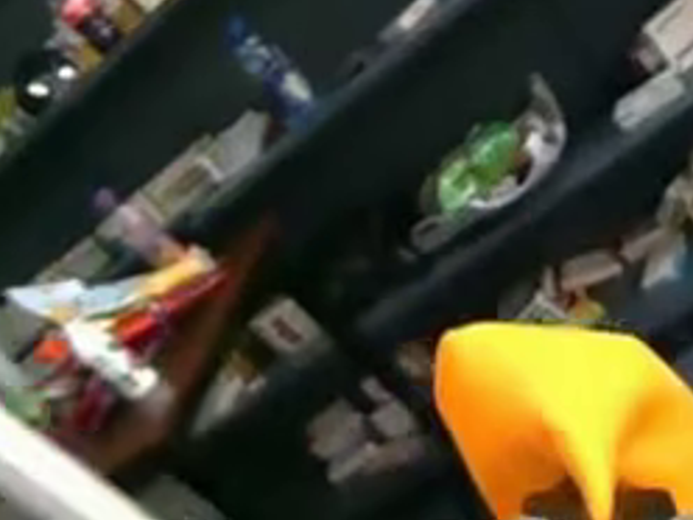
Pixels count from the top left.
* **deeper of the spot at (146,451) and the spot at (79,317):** the spot at (79,317)
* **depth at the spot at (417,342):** 2.18 m
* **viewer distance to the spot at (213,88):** 1.95 m
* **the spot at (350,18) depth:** 1.82 m
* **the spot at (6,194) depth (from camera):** 2.15 m
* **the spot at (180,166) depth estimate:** 1.97 m
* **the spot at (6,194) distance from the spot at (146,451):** 1.07 m
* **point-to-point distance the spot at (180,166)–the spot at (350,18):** 0.46 m
